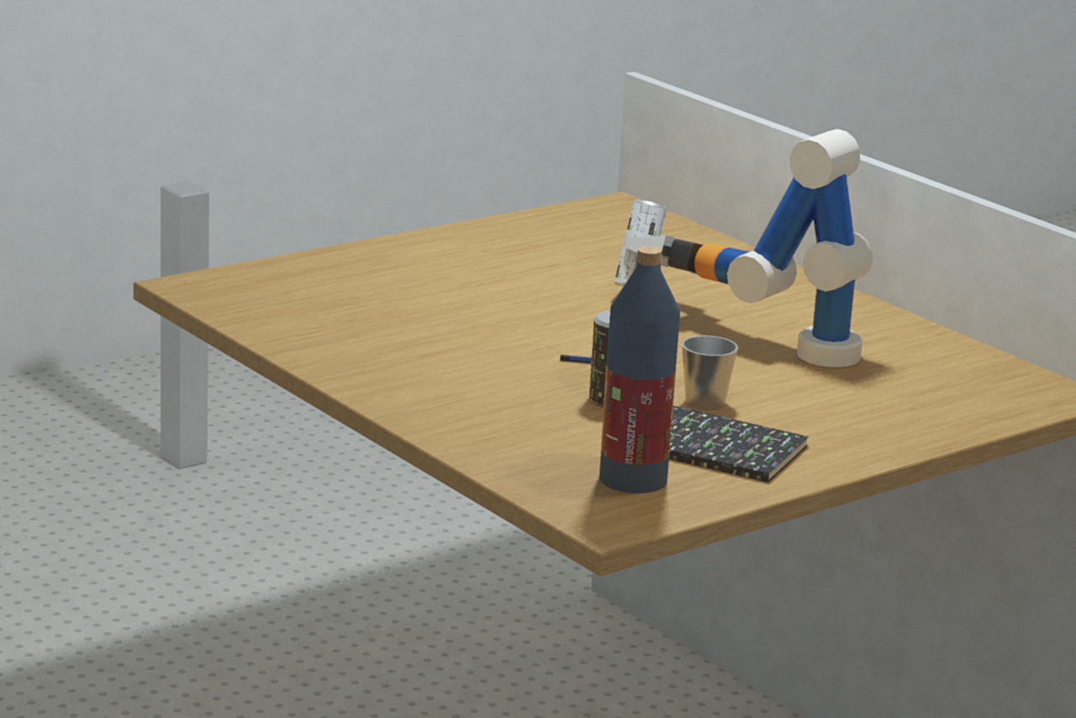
Q: Check whether the distance from the camera to the cup at [707, 371] is below 7 metres. Answer yes or no.
A: yes
Q: is the book at [732, 445] closer than 2 metres to the camera
Answer yes or no.
A: no
Q: please estimate depth for the spot at pixel [519, 199]
Measure in metres.
A: 6.2 metres
